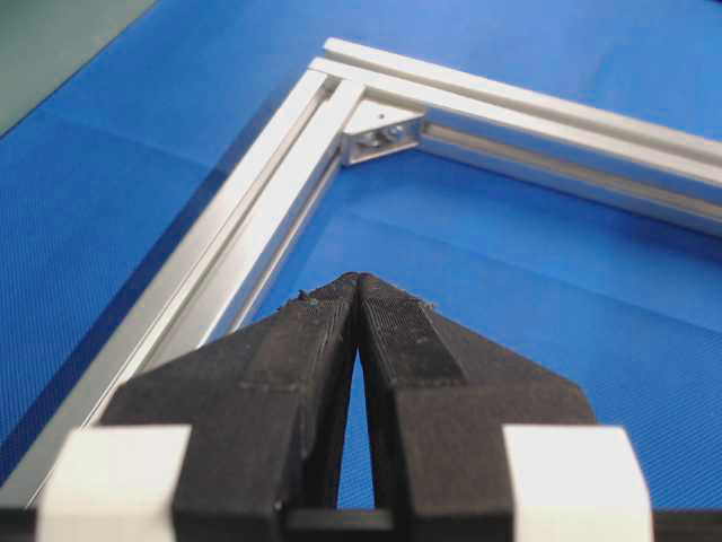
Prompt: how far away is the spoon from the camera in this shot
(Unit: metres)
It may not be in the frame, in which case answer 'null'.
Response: null

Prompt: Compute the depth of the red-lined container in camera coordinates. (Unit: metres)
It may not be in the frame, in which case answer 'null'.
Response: null

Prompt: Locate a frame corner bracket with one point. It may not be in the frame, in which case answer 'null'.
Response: (378, 131)

